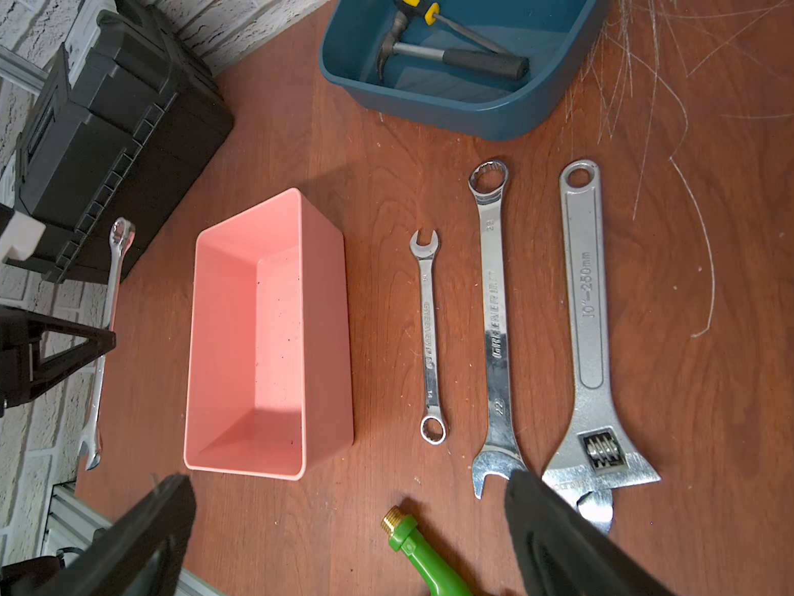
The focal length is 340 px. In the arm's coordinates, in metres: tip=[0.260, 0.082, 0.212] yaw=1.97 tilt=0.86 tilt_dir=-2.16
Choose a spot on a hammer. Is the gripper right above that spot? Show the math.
Hammer: pixel (456, 52)
Going straight down, the gripper lands at: (497, 428)
Offset right in the picture ~ -0.012 m
Offset up in the picture ~ 0.320 m
Picture right, in the arm's axes = (cos(yaw), sin(yaw)) = (cos(1.97), sin(1.97)) = (-0.389, 0.921)
Picture up, in the arm's axes = (-sin(yaw), cos(yaw)) = (-0.921, -0.389)
Move = offset right * picture right + offset up * picture up = -0.012 * (-0.389, 0.921) + 0.320 * (-0.921, -0.389) = (-0.290, -0.136) m
New position = tip + move = (0.260, 0.082) + (-0.290, -0.136) = (-0.030, -0.054) m
Length of the move = sqrt((-0.290)**2 + (-0.136)**2) = 0.320 m
Lined up (within 0.02 m)? 0.320 >= 0.02, so no
